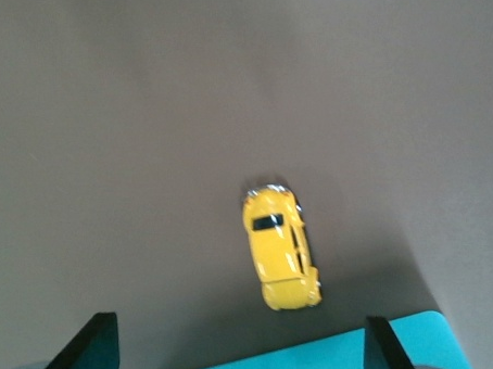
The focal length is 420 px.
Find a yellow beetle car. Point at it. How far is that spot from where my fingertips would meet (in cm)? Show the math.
Where the fingertips would meet: pixel (245, 325), depth ≈ 16.4 cm
Yellow beetle car: pixel (274, 224), depth ≈ 32.5 cm
Ahead = object depth - fingertip depth = 32.5 - 16.4 = 16.1 cm
Right of the fingertips ≈ 1.2 cm
Down from the fingertips ≈ -2.0 cm
Straight-line distance = sqrt(ahead^2 + right^2 + down^2) = sqrt(16.1^2 + 1.2^2 + (-2.0)^2) = 16.3 cm
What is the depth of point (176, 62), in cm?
33.4
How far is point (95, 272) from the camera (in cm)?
39.8
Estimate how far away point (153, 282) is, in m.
0.390
